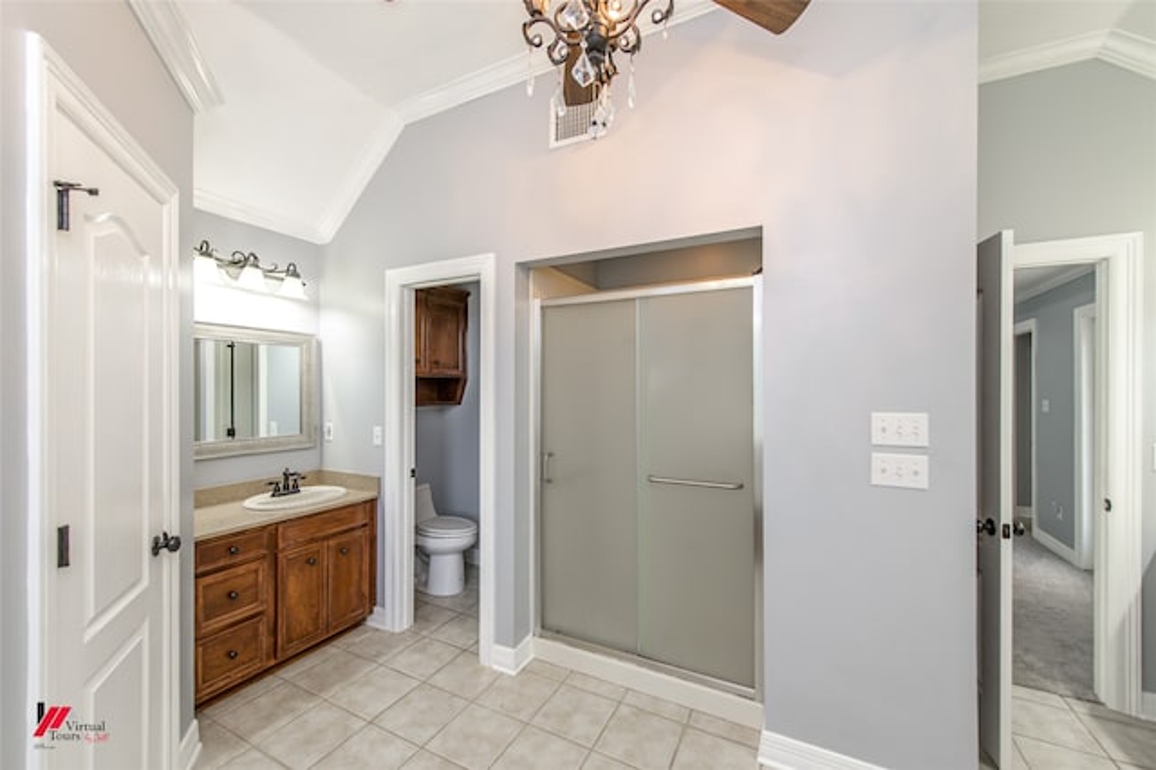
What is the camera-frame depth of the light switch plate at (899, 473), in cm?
164.0
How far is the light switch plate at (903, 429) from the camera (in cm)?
163.8
